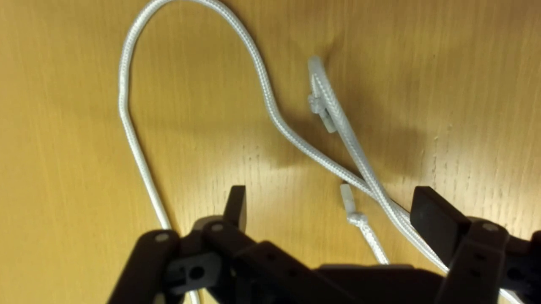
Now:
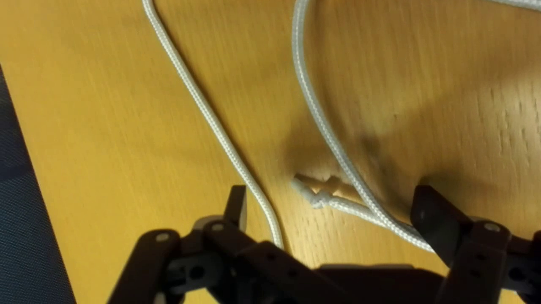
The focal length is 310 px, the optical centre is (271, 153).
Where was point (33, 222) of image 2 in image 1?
out of view
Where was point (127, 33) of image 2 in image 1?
[91, 114]
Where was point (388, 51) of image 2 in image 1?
[306, 213]
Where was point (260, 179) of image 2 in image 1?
hidden
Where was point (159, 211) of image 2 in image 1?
[86, 267]
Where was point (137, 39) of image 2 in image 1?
[102, 123]
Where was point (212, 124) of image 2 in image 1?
[160, 217]
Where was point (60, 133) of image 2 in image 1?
out of view
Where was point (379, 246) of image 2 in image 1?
out of view
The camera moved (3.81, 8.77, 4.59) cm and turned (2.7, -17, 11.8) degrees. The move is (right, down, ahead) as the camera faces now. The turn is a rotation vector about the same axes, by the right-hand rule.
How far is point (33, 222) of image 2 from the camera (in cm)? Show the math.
In image 1: out of view, so can't triangulate
Depth ≈ 39.9 cm
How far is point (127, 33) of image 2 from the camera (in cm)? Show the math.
In image 1: (91, 114)
Lens distortion: small
Corrected for the turn = (91, 114) rotated by (-2.7, 17, -11.8) degrees = (196, 157)
Parallax in y = 157 - 33 = 124 px
Pixels from centre = 157 - 153 = 4 px
Depth = (focal length · move down - pixels from centre · move ahead) / parallax = (310 · 8.77 - 4 · 4.59) / 124 = (2718.7 - 18.36) / 124 = 2700.34 / 124 = 21.8 cm
